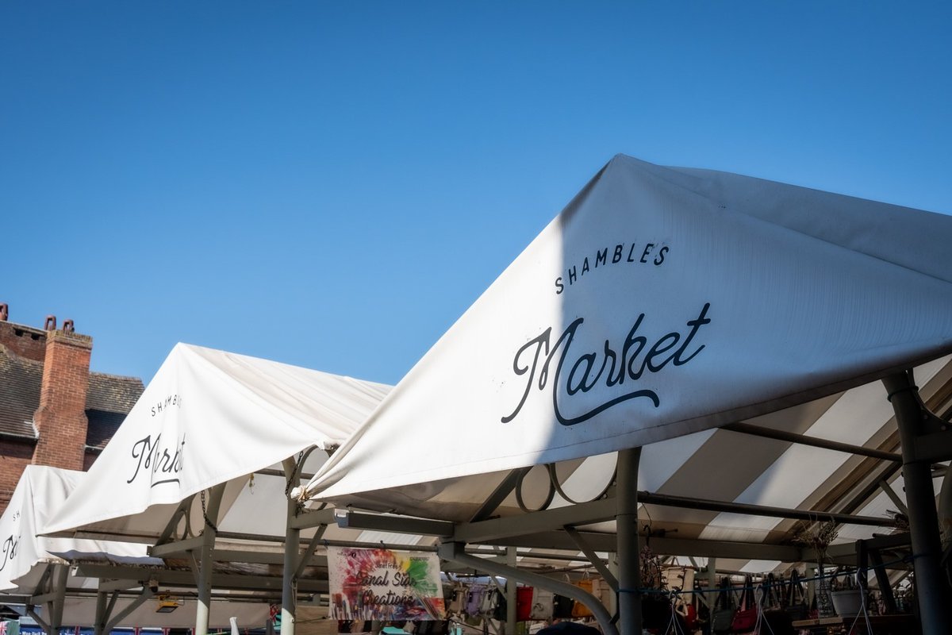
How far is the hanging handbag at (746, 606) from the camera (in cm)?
489.8
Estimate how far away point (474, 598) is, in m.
10.312
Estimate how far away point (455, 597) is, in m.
10.398
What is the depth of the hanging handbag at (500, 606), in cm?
1030.5
